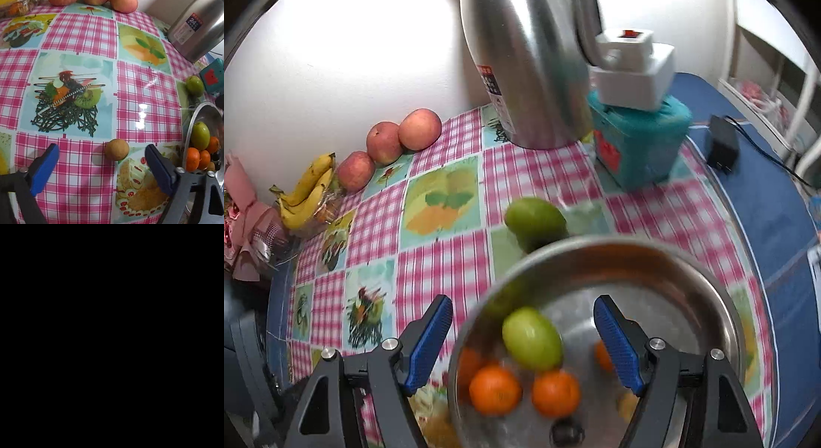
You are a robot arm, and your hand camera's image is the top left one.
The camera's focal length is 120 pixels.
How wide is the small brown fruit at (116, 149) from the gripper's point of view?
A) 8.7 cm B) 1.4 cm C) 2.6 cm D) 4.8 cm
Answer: C
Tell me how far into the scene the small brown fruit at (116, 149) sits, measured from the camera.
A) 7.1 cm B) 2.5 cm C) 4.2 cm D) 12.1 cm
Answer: D
